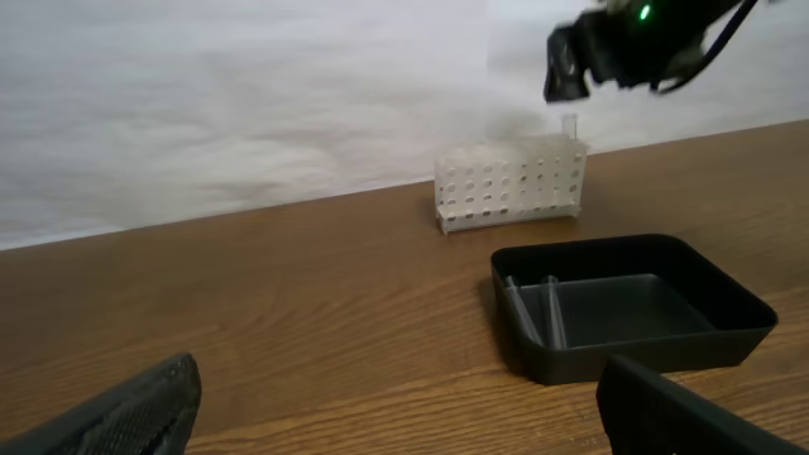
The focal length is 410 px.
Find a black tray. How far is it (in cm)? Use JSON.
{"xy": [627, 296], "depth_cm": 38.6}
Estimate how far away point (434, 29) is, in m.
0.557
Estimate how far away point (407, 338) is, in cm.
36.0
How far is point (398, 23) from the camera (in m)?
0.543
